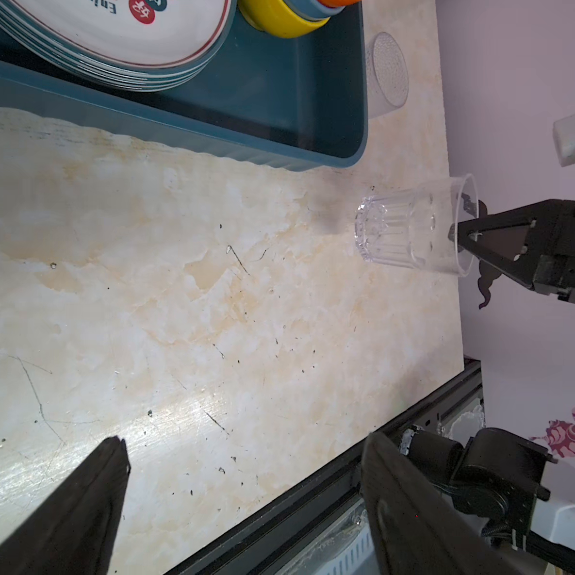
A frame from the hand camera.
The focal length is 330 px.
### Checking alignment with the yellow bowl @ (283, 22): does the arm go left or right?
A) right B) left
A

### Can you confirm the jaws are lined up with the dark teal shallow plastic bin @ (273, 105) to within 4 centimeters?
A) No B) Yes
A

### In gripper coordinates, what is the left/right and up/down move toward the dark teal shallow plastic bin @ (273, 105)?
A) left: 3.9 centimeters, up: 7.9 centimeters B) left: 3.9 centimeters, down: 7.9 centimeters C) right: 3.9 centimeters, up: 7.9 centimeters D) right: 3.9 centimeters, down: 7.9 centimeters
C

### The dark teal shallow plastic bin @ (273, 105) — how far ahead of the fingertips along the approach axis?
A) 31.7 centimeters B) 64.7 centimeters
A

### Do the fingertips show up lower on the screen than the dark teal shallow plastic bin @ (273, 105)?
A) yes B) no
A

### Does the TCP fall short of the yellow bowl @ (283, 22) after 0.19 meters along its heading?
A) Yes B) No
A

